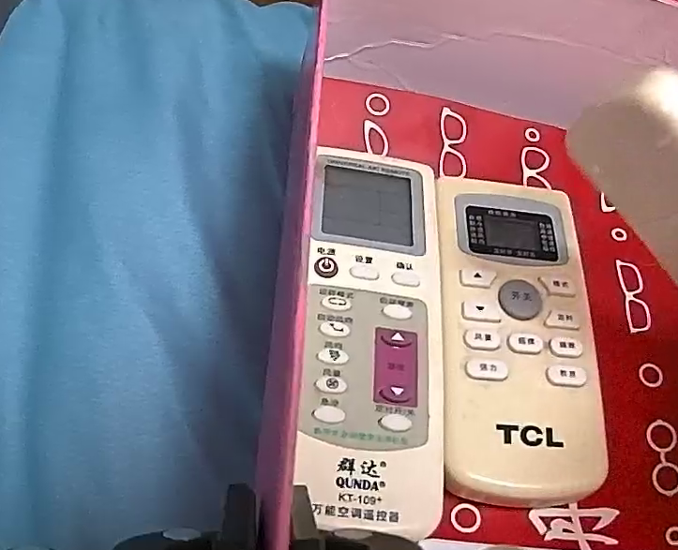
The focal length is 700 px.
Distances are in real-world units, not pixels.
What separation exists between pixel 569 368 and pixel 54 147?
21.1 centimetres

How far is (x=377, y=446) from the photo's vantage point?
7.93 inches

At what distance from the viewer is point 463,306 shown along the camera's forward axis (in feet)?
0.776

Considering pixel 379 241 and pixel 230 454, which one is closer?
pixel 230 454

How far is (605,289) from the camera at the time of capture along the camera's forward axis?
0.259 metres

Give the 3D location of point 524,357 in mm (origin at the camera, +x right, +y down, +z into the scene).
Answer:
(62, 26, 229)

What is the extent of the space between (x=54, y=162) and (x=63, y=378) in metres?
0.095

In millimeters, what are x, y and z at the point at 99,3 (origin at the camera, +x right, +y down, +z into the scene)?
(-118, -143, 329)

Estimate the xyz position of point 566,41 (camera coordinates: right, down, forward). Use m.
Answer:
(0.097, -0.100, 0.277)

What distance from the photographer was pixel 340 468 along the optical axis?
0.196 metres

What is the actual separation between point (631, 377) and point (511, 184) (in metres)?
0.093

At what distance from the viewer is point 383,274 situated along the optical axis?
235 millimetres

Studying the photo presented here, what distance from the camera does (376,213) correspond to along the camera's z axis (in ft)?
0.817

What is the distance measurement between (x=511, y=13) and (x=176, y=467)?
0.708ft

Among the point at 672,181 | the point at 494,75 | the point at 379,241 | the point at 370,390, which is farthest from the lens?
the point at 494,75

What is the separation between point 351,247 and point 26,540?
0.140m

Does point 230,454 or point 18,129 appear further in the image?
point 18,129

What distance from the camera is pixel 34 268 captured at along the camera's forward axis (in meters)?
0.231

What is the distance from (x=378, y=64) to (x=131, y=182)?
11.6 cm

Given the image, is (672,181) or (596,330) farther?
(596,330)

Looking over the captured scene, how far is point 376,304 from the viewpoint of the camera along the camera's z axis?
8.99 inches

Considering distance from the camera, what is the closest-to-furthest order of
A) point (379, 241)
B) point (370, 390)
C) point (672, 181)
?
point (672, 181) < point (370, 390) < point (379, 241)

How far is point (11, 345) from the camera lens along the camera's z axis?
0.213m
